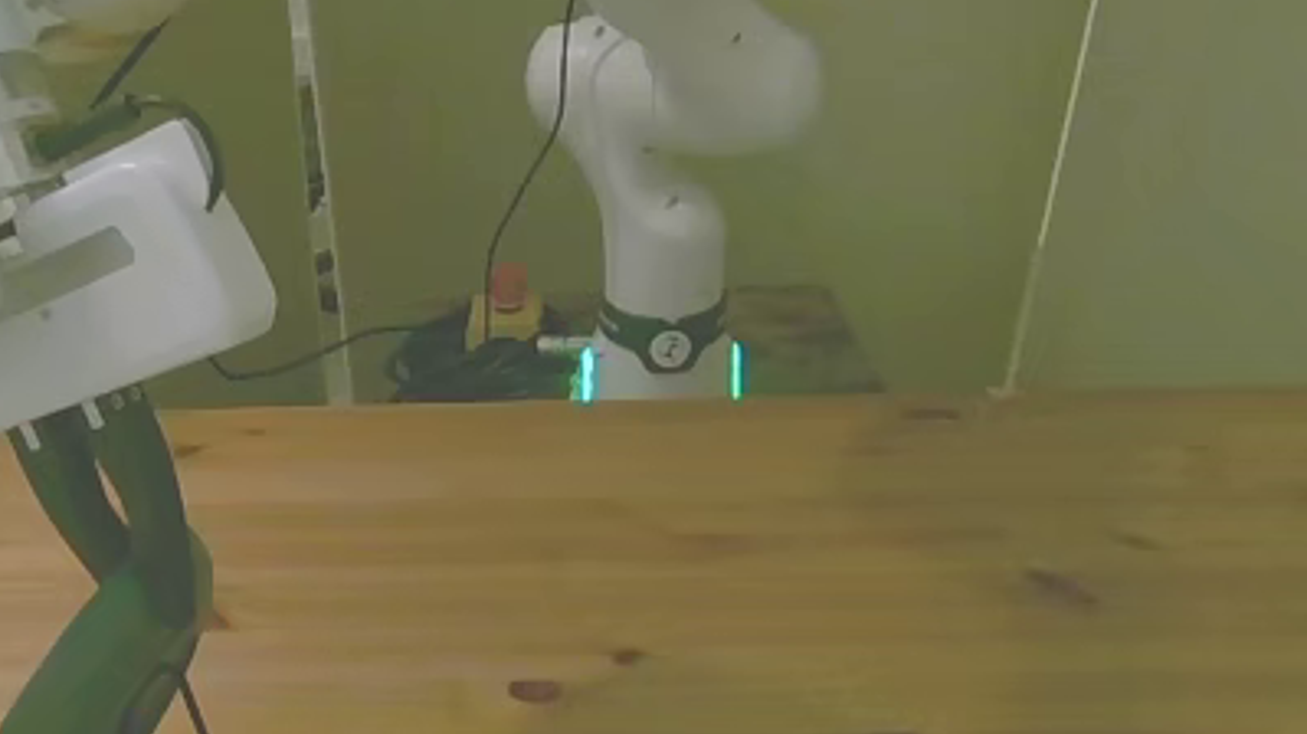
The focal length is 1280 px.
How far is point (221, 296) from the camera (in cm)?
44.6
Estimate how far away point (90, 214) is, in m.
0.45
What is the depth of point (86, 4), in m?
0.49
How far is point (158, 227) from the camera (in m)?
0.44
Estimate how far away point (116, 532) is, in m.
0.53
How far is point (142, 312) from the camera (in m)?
0.46
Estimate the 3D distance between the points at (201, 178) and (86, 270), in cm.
5.6
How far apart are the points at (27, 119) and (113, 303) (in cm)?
7.2
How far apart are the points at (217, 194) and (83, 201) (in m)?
0.05
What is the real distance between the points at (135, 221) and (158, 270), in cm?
1.8
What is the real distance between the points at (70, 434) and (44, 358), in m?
0.04
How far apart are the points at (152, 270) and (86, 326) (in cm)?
3.8
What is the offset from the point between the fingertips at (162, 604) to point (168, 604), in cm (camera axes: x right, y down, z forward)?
0.7, -0.1, -1.6
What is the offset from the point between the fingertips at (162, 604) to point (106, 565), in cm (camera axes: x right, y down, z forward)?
-2.0, -1.7, -1.2
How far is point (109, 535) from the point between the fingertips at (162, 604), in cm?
3.5
